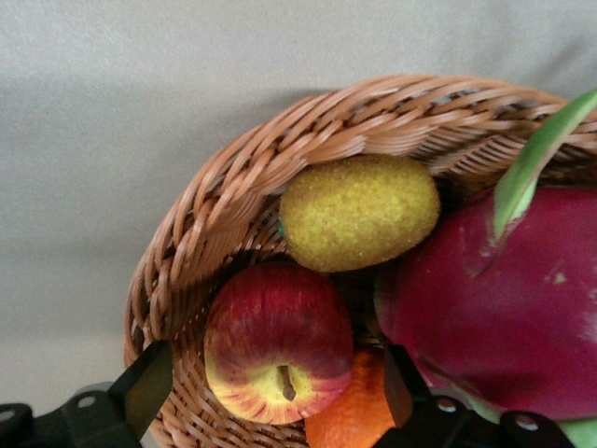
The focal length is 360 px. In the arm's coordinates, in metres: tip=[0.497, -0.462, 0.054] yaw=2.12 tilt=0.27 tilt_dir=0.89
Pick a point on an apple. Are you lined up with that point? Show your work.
Apple: at (277, 342)
Where the gripper would land: (278, 364)
Error right in the picture ≈ 0.000 m
Error up in the picture ≈ 0.022 m
Picture right, in the arm's axes = (cos(yaw), sin(yaw)) = (cos(2.12), sin(2.12)) = (-0.522, 0.853)
Picture up, in the arm's axes = (-sin(yaw), cos(yaw)) = (-0.853, -0.522)
Move = error right × picture right + error up × picture up = 0.000 × (-0.522, 0.853) + 0.022 × (-0.853, -0.522) = (-0.019, -0.011) m
New position = tip + move = (0.497, -0.462) + (-0.019, -0.011) = (0.478, -0.473) m
Distance to move = √((-0.019)² + (-0.011)²) = 0.022 m
Lined up (within 0.02 m)? 0.022 ≥ 0.02, so no
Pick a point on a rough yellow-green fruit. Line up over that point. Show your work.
Rough yellow-green fruit: at (358, 213)
Where the gripper would land: (278, 364)
Error right in the picture ≈ 0.032 m
Error up in the picture ≈ 0.073 m
Picture right, in the arm's axes = (cos(yaw), sin(yaw)) = (cos(2.12), sin(2.12)) = (-0.522, 0.853)
Picture up, in the arm's axes = (-sin(yaw), cos(yaw)) = (-0.853, -0.522)
Move = error right × picture right + error up × picture up = 0.032 × (-0.522, 0.853) + 0.073 × (-0.853, -0.522) = (-0.079, -0.011) m
New position = tip + move = (0.497, -0.462) + (-0.079, -0.011) = (0.418, -0.473) m
Distance to move = √((-0.079)² + (-0.011)²) = 0.080 m
Lined up before moving (within 0.02 m)? 0.080 ≥ 0.02, so no
